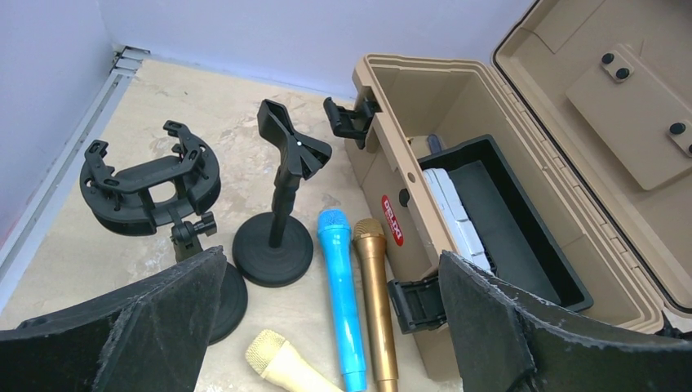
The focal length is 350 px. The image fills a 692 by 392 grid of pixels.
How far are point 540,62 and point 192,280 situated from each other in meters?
0.592

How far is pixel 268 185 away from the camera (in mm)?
547

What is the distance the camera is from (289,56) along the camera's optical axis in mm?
662

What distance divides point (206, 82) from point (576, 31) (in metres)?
0.597

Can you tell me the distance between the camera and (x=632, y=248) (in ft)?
1.370

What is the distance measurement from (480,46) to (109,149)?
2.105ft

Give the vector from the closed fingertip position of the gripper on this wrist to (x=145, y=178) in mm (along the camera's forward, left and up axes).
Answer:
(128, 155, 41)

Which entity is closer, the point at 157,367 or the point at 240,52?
the point at 157,367

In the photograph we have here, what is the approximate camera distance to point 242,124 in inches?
23.64

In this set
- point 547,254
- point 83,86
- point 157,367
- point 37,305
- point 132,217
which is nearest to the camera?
point 157,367

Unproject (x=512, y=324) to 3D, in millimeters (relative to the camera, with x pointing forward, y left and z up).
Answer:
(82, -38, -30)

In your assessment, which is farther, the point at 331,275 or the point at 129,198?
the point at 331,275

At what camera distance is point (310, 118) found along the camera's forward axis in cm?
65.3

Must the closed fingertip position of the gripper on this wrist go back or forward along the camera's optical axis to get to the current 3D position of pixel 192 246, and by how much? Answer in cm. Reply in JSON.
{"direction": "forward", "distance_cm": 14.1}

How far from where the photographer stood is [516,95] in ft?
1.785

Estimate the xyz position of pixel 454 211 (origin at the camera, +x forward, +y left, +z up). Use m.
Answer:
(0.412, -0.121, -0.014)

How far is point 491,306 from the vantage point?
0.307 feet

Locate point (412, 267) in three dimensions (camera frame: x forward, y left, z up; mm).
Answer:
(453, -79, -88)

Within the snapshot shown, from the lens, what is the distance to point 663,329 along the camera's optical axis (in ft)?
1.230

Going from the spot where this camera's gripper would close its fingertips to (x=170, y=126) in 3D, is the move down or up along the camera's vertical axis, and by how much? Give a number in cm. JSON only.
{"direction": "up", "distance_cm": 8.8}

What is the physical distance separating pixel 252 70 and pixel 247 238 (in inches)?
14.46

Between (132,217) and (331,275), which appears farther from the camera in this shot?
(331,275)

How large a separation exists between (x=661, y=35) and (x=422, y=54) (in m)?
0.352

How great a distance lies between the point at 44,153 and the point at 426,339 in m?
0.586

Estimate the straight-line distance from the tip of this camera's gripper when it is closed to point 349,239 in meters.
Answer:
0.346

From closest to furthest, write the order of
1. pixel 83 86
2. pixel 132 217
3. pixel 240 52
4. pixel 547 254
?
pixel 132 217 < pixel 547 254 < pixel 83 86 < pixel 240 52

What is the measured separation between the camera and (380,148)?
1.626 ft
